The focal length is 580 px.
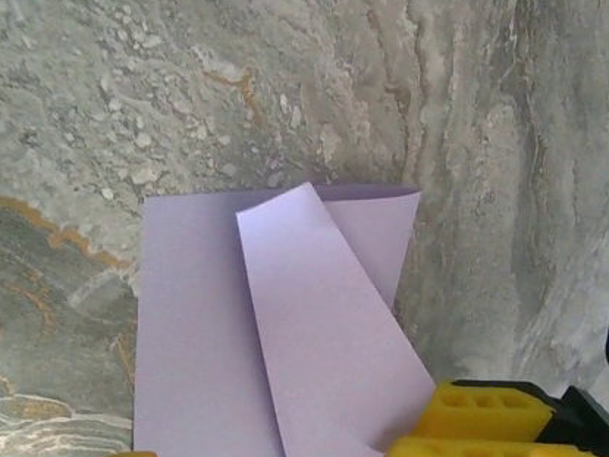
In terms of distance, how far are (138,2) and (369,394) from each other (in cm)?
13.3

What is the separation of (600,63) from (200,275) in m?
0.24

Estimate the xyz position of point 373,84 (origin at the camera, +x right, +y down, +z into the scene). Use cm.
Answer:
(2.0, -4.2, 17.1)

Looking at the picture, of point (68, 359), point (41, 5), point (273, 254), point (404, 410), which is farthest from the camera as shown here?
point (404, 410)

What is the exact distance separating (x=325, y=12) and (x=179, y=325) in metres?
0.09

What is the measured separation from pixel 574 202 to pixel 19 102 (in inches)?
11.82

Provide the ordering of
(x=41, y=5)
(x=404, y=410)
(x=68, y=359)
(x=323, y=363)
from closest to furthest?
(x=41, y=5), (x=68, y=359), (x=323, y=363), (x=404, y=410)

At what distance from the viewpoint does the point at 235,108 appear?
139mm

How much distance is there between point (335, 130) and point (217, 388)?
8.0cm

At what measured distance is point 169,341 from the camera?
0.14 metres

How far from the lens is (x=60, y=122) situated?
0.365 feet

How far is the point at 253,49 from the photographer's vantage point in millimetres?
137

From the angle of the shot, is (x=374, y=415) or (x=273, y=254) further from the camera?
(x=374, y=415)

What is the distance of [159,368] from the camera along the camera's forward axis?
14.5cm

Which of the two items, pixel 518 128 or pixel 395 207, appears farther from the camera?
pixel 518 128

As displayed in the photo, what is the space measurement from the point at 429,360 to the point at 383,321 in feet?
0.27

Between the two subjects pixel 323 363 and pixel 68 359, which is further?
pixel 323 363

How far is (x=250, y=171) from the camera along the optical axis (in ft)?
0.48

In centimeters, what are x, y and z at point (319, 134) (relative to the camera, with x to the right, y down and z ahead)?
(0.4, -2.6, 16.1)

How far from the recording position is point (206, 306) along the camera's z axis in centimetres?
15.0

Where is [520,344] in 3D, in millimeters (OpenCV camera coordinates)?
(129, 69, 335)

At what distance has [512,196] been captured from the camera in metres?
0.26

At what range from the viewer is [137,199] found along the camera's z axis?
0.419ft
